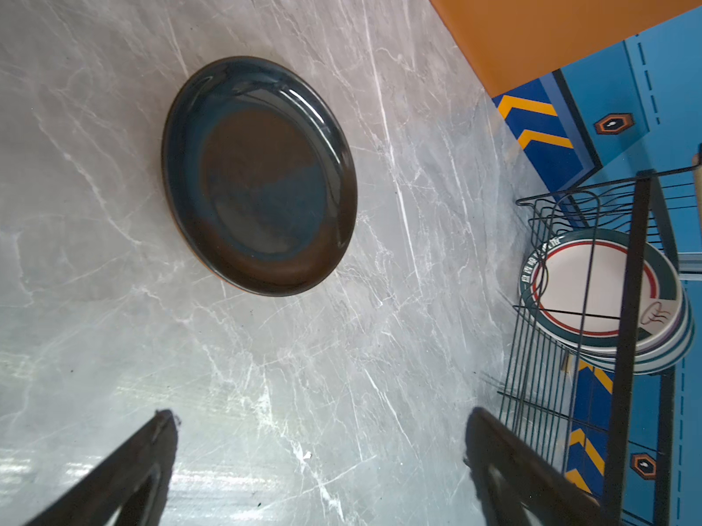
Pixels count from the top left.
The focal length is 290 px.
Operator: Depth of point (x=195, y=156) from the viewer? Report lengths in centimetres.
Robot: 16.4
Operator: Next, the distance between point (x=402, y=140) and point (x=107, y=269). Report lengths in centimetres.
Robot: 30.7
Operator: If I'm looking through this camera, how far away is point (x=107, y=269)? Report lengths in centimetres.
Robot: 17.1
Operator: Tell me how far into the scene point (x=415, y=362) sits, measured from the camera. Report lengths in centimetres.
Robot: 36.3
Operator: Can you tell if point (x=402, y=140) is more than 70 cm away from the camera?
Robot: no
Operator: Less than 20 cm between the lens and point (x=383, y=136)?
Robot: no
